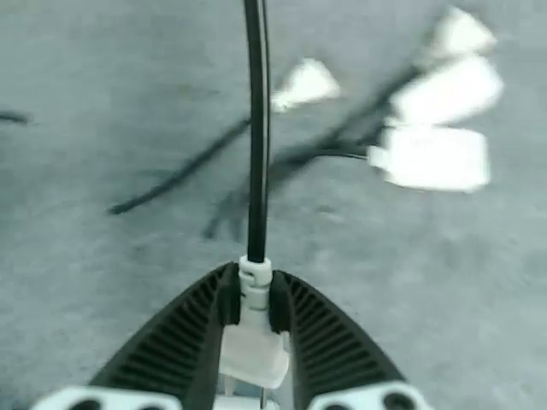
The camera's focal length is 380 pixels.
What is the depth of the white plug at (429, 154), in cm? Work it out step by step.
Real size ~ 3.5 cm
Edges: (427, 189), (432, 127)
Size in the image = sqrt((432 - 427)**2 + (189 - 127)**2) = 62 px
Distance from the camera = focal length * real size / size in the image = 380 * 3.5 / 62 = 21.5 cm
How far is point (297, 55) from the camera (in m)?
0.25
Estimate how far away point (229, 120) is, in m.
0.26
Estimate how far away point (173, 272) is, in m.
0.25
